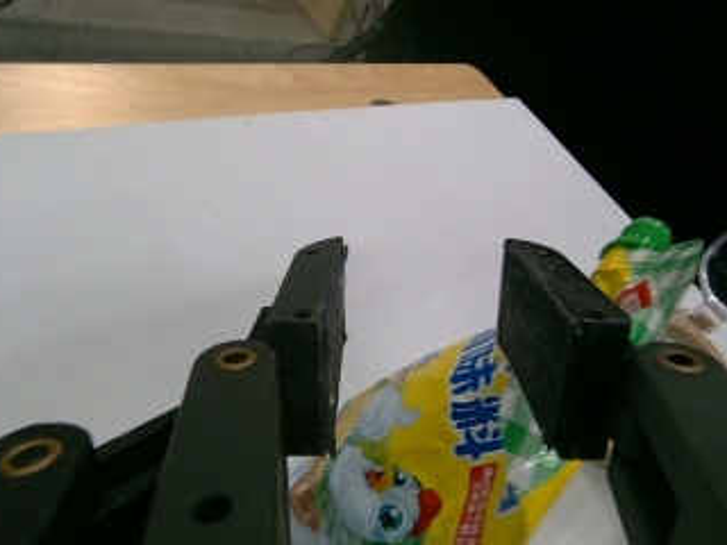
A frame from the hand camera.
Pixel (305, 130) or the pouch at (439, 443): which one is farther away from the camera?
pixel (305, 130)
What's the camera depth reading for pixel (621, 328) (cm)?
7.4
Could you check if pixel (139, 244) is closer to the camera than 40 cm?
yes
